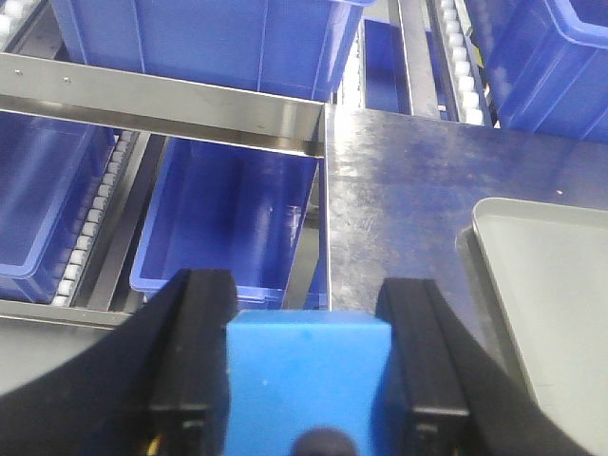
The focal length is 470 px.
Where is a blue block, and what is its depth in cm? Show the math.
Location: (309, 381)
Edges: (229, 383), (381, 383)
Apparent span = 381 - 229 = 152 px
Real span ~ 3.0 cm
Distance from the camera = focal length * real span / apparent span = 470 * 3.0 / 152 = 9.3 cm
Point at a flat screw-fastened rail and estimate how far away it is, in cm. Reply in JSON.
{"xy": [162, 108], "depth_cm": 58.4}
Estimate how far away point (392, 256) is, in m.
0.402
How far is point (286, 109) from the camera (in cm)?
57.1
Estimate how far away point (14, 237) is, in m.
0.950
